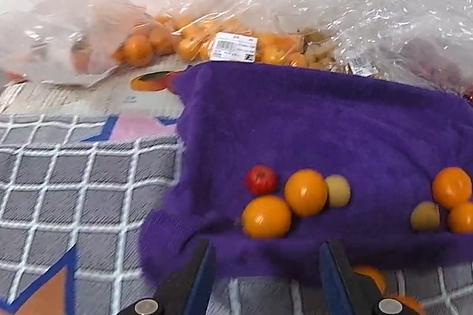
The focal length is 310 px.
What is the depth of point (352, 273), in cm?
9.2
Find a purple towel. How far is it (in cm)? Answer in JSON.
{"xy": [323, 121], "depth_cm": 32.1}
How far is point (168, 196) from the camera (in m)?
0.201
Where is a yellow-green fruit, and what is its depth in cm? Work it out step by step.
Location: (339, 191)
Edges: (336, 175), (341, 206)
Apparent size = √((341 − 336)² + (206 − 175)²) = 31 px
Physical size ≈ 2.5 cm
Depth = focal length × physical size ÷ apparent size = 310 × 2.5 ÷ 31 = 25.0 cm
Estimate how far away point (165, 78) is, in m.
0.339
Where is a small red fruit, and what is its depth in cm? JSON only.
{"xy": [261, 178], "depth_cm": 23.8}
